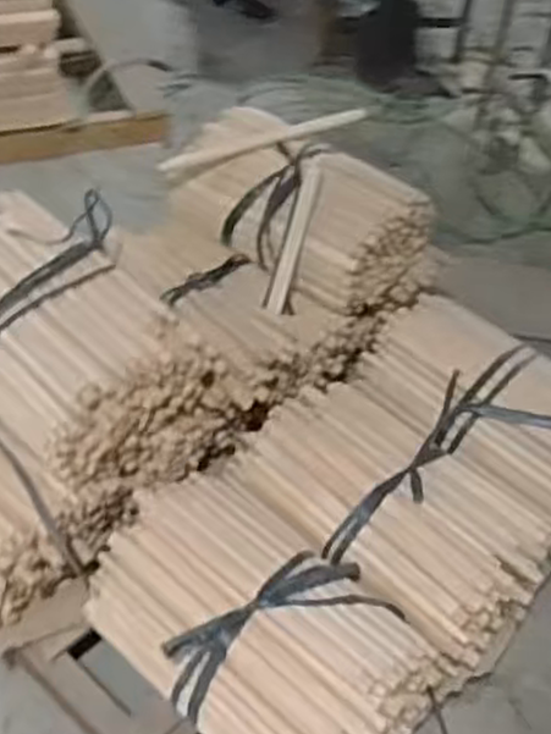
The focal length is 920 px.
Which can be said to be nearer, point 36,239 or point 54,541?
point 54,541

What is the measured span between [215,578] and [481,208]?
5.044ft

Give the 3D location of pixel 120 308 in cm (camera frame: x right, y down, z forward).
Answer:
(-22.8, -8.6, 134.2)

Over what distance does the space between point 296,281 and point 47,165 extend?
1168 mm

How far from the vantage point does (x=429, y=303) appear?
68.26 inches

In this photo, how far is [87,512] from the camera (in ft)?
4.511

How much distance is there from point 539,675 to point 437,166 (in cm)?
142.7

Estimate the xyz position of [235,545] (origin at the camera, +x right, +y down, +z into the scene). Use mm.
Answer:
(-57, 253, 1301)

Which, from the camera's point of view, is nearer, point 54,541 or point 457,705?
point 54,541

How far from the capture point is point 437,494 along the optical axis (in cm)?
138.6

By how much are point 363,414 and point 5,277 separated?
62.6 cm

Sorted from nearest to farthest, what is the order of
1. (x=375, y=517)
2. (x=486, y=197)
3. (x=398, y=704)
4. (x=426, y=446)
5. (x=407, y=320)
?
1. (x=398, y=704)
2. (x=375, y=517)
3. (x=426, y=446)
4. (x=407, y=320)
5. (x=486, y=197)

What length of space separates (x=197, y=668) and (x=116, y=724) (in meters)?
0.209

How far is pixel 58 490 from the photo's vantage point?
1.331 metres

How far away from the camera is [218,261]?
171.0cm

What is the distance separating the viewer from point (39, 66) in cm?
240.6

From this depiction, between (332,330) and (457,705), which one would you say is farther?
(332,330)

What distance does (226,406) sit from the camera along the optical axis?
4.951ft

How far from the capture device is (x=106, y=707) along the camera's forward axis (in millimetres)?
1334

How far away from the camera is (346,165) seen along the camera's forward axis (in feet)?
5.287

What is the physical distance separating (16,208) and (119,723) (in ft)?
2.801

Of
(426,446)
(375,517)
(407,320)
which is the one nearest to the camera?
(375,517)

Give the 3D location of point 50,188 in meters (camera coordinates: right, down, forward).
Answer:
(-0.619, -0.491, 2.515)
